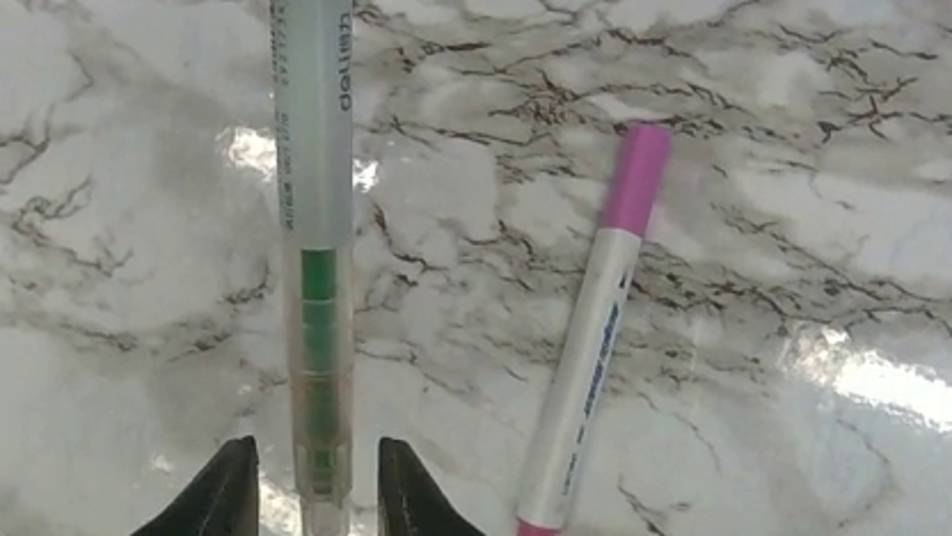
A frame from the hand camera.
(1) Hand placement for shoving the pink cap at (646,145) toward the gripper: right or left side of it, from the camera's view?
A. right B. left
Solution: A.
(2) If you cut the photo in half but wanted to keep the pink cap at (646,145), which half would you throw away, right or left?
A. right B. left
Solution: B.
